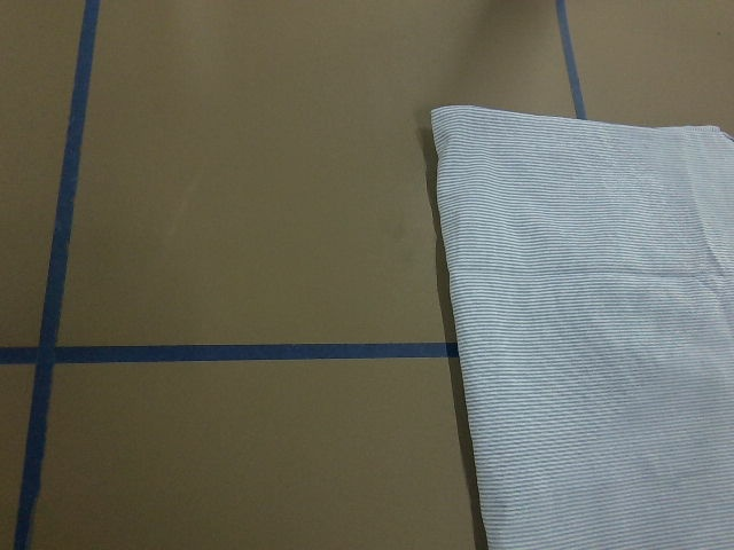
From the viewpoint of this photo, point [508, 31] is 18.4 inches away.
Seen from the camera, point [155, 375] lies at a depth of 12.7 inches.
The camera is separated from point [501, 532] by 13.1 inches.
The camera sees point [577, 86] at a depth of 18.4 inches.
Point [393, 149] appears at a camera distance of 16.0 inches.
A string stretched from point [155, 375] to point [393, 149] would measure 9.1 inches.
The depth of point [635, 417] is 14.9 inches.
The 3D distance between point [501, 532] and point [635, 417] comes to 5.1 inches.
